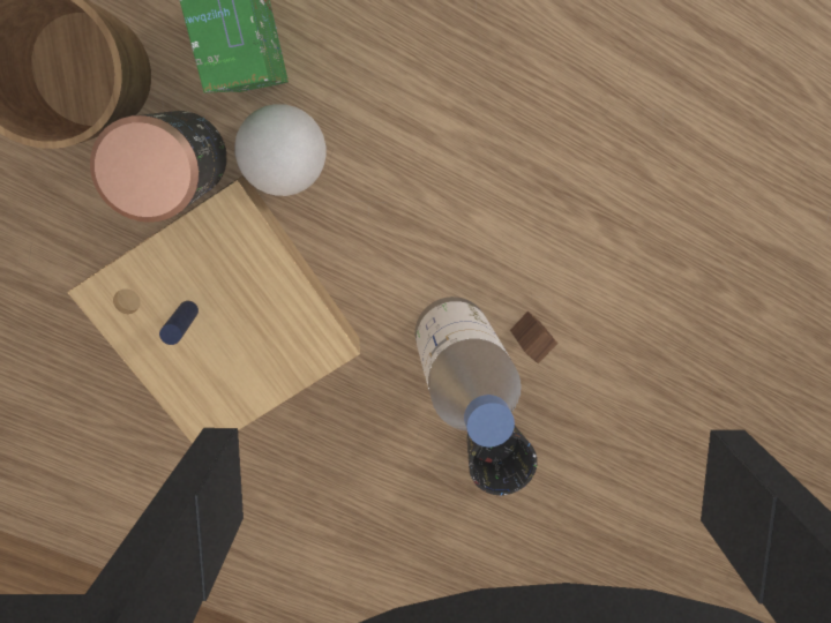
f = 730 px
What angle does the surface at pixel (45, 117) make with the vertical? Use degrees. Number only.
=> 5
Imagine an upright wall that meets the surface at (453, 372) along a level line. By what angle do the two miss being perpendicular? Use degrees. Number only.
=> 63
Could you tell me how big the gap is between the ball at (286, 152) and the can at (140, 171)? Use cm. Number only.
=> 1.1
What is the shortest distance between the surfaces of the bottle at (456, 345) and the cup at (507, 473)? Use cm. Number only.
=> 4.7
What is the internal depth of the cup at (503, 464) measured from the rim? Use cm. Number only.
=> 4.4
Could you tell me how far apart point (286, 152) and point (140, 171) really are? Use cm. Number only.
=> 10.3
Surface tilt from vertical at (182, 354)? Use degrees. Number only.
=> 90
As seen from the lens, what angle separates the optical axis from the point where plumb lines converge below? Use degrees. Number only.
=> 17
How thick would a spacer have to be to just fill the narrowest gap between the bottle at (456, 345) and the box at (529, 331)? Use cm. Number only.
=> 1.9
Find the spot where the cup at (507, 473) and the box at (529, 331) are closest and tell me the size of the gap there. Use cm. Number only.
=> 6.5
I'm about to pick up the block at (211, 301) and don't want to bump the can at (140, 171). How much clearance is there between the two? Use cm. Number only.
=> 0.4
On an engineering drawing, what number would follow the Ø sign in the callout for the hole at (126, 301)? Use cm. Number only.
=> 2.0
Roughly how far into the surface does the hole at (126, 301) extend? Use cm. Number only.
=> 1.0
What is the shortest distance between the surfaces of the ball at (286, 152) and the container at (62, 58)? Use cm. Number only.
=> 7.1
